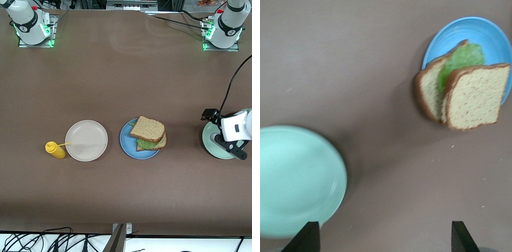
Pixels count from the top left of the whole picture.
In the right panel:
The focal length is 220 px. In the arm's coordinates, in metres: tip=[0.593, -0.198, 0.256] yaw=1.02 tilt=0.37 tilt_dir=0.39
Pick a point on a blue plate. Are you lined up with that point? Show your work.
Blue plate: pixel (491, 34)
Where the gripper would land: (350, 134)
Offset right in the picture: about 0.285 m
Offset up in the picture: about 0.173 m
Picture right, in the arm's axes = (cos(yaw), sin(yaw)) = (cos(1.02), sin(1.02)) = (0.523, 0.852)
Picture up, in the arm's axes = (-sin(yaw), cos(yaw)) = (-0.852, 0.523)
Move = offset right * picture right + offset up * picture up = 0.285 * (0.523, 0.852) + 0.173 * (-0.852, 0.523) = (0.002, 0.333) m
New position = tip + move = (0.593, -0.198) + (0.002, 0.333) = (0.595, 0.135) m
Distance to move = sqrt(0.002^2 + 0.333^2) = 0.333 m
Lined up (within 0.02 m)? 0.333 >= 0.02, so no
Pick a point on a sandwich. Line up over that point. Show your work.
Sandwich: pixel (474, 95)
Where the gripper would land: (350, 134)
Offset right in the picture: about 0.206 m
Offset up in the picture: about 0.066 m
Picture right, in the arm's axes = (cos(yaw), sin(yaw)) = (cos(1.02), sin(1.02)) = (0.523, 0.852)
Picture up, in the arm's axes = (-sin(yaw), cos(yaw)) = (-0.852, 0.523)
Move = offset right * picture right + offset up * picture up = 0.206 * (0.523, 0.852) + 0.066 * (-0.852, 0.523) = (0.052, 0.210) m
New position = tip + move = (0.593, -0.198) + (0.052, 0.210) = (0.645, 0.012) m
Distance to move = sqrt(0.052^2 + 0.210^2) = 0.216 m
Lined up to begin with (within 0.02 m)? 0.216 >= 0.02, so no
